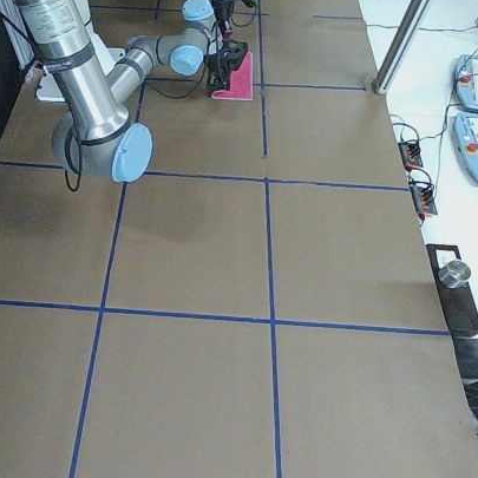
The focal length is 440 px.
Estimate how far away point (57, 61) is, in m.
0.715
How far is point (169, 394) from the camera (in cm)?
91.7
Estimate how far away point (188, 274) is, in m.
1.075
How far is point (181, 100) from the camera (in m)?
1.418
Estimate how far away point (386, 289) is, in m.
1.054
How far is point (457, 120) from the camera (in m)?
1.486
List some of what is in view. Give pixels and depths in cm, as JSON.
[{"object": "pink towel white edge", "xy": [241, 89], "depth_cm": 143.5}, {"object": "orange black connector box", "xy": [410, 150], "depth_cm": 138.1}, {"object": "black tray block", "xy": [458, 306], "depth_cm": 106.6}, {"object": "metal cup", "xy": [452, 274], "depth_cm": 108.1}]
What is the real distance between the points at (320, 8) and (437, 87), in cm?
53.3
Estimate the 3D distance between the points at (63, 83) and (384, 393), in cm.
89.6
